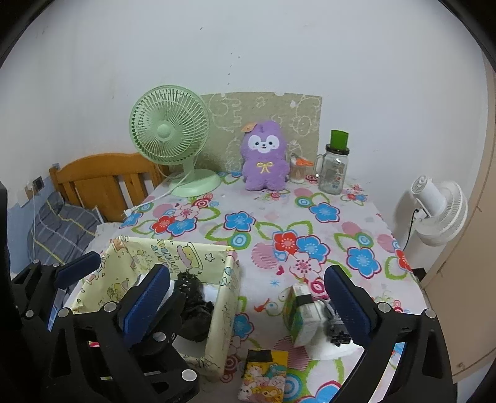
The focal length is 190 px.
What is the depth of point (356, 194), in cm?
53.5
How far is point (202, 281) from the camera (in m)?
0.278
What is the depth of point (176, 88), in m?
0.352
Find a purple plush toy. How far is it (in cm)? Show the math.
Location: (266, 168)
Endpoints: (243, 157), (284, 154)
Apparent size = sqrt((284 - 243)**2 + (157 - 154)**2) = 41 px
Actual size ~ 12.3 cm
Depth = focal length * actual size / apparent size = 190 * 12.3 / 41 = 57.0 cm
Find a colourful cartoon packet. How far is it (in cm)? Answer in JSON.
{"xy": [264, 375], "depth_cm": 16.2}
